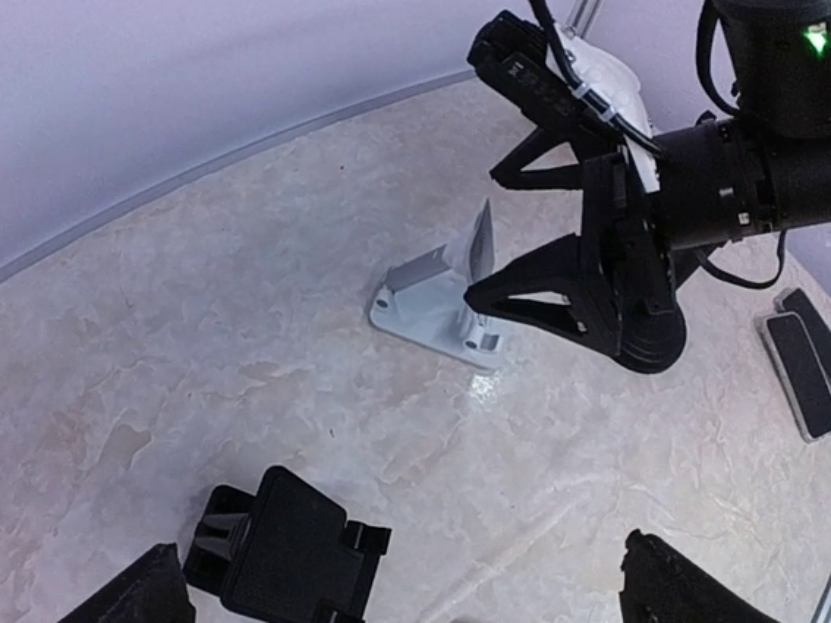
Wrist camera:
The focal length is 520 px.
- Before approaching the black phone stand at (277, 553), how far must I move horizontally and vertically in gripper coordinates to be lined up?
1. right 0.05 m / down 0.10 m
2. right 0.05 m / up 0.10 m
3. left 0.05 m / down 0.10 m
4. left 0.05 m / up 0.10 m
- 3
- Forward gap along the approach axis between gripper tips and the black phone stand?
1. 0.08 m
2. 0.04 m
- 1
